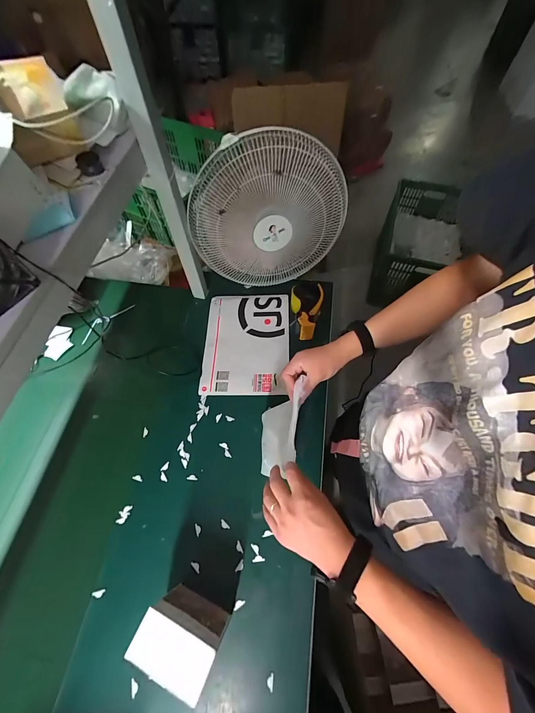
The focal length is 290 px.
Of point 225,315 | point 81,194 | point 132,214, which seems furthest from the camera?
point 132,214

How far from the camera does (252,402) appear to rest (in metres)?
0.764

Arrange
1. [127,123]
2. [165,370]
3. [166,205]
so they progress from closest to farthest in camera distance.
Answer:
[127,123]
[166,205]
[165,370]

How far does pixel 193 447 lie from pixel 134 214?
1.034 m

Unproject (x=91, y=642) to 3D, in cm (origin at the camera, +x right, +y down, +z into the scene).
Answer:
(-33.5, 54.2, 55.5)

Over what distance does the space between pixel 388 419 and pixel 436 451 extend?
8.9cm

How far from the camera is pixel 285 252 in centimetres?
79.0

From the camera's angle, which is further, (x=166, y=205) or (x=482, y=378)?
(x=166, y=205)

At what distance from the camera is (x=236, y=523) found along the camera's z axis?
0.646 m

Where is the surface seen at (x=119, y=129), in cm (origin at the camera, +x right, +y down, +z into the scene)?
(-26.4, -40.5, 52.3)

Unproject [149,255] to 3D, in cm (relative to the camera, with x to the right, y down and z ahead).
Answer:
(-45.5, -38.9, 112.7)

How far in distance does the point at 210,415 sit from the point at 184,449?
102mm

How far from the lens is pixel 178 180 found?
144.6 centimetres

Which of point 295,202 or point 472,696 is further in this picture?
point 295,202

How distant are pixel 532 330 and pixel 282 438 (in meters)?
0.395

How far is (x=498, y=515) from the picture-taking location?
235 millimetres

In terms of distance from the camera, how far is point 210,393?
0.784 meters

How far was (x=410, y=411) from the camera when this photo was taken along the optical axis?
13.60 inches

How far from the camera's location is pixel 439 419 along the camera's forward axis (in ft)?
0.970

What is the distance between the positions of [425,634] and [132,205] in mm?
1451

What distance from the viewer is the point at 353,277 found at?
1.982 m

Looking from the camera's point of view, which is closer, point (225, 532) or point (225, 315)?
point (225, 532)

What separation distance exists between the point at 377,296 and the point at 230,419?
1363mm
